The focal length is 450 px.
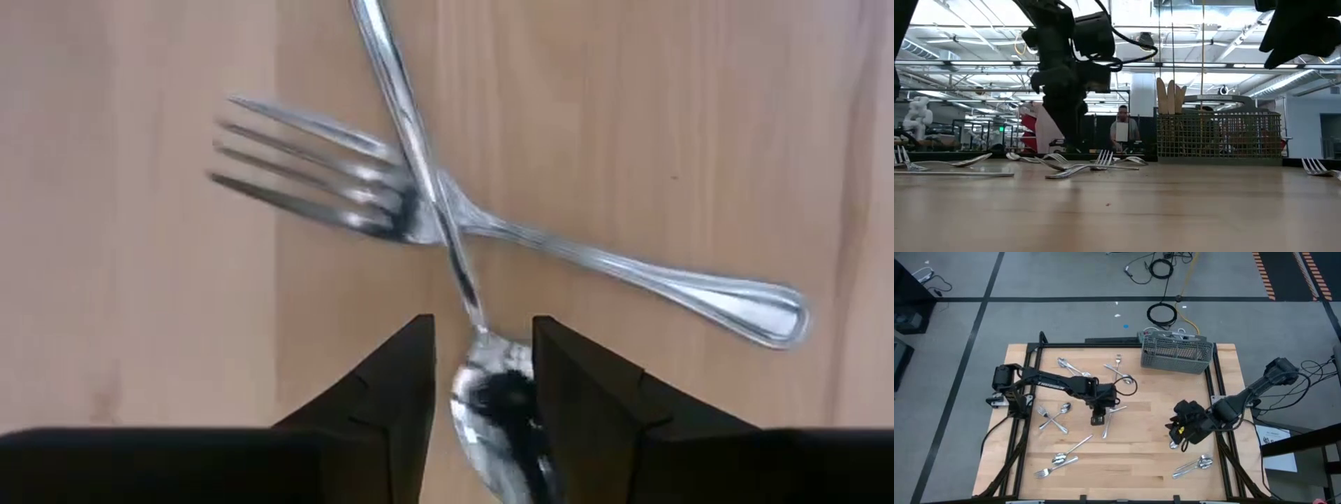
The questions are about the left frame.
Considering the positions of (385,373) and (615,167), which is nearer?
(385,373)

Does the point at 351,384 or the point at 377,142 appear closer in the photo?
the point at 351,384

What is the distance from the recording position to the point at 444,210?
132mm

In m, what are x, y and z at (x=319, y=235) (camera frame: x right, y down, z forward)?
(-0.038, -0.006, 0.131)

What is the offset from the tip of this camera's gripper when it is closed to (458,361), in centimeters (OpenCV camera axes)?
(-0.8, 1.3, 2.9)

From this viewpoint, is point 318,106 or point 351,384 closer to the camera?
point 351,384

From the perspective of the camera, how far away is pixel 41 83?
0.12 metres

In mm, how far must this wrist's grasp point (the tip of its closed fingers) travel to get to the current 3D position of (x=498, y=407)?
35

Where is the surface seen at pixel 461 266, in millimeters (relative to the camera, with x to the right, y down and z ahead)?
(3, 3, 136)

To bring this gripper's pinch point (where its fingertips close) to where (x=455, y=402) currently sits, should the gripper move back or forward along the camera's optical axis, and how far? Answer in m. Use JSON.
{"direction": "forward", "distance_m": 0.027}

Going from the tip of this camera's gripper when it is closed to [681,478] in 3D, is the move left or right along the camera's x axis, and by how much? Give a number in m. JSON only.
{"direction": "right", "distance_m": 0.018}

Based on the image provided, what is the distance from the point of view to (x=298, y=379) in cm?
13.4

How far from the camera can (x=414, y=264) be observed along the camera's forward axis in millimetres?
135

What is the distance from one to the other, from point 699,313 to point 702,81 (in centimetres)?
7.3

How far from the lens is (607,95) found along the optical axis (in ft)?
0.45

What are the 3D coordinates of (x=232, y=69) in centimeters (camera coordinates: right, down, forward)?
(-6.1, -5.3, 12.6)

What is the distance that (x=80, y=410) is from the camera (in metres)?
0.13

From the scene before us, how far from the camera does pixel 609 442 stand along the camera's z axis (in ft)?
0.24

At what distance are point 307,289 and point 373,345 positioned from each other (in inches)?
1.00

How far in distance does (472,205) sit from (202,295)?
82 mm

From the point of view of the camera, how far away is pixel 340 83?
129mm

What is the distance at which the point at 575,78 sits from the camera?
0.14 metres

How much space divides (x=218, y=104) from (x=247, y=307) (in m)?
0.06

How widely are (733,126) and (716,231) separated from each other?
1.33 inches

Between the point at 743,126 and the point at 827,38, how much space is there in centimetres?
3.9
